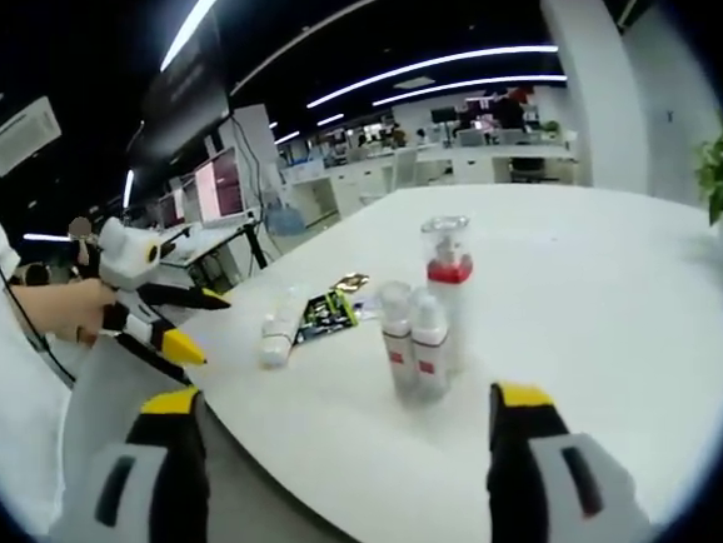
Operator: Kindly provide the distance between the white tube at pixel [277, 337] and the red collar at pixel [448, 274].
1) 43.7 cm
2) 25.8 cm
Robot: 2)
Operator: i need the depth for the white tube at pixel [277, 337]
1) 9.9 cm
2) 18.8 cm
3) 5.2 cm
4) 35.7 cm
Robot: 4)
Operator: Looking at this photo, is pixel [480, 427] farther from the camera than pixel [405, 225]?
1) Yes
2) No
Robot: 2)
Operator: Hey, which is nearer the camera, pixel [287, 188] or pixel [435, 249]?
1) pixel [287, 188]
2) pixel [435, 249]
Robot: 2)
